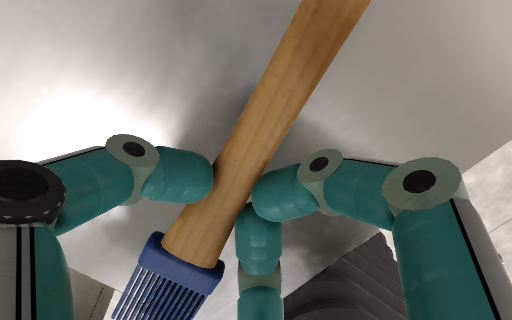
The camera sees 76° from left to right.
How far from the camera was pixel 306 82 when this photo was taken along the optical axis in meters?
0.099

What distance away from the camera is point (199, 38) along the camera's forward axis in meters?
0.174

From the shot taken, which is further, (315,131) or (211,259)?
(315,131)

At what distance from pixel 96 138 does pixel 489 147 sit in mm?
250

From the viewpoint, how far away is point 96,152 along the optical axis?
0.296ft

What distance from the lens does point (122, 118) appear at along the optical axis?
0.196 metres

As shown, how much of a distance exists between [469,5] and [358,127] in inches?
3.26

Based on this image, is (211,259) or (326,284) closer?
(211,259)

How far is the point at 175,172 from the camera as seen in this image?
104mm

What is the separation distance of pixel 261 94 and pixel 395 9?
0.370ft

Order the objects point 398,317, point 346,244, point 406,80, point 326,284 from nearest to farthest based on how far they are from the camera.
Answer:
point 406,80
point 346,244
point 326,284
point 398,317

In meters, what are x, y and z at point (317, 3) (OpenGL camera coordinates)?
(0.016, 0.042, -0.089)

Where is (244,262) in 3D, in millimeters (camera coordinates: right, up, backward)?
(-4, -38, -124)

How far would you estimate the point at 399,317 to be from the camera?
0.570 meters

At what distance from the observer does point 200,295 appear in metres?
0.148

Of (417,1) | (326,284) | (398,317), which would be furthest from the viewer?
(398,317)

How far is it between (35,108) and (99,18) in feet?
0.224

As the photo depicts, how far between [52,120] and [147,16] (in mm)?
87

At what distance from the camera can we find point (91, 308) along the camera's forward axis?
2.938 feet

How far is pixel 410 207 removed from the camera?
0.074 metres

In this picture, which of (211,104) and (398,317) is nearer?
(211,104)

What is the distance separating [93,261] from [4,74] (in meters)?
0.148

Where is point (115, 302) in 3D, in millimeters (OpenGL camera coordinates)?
(-693, -702, -1630)
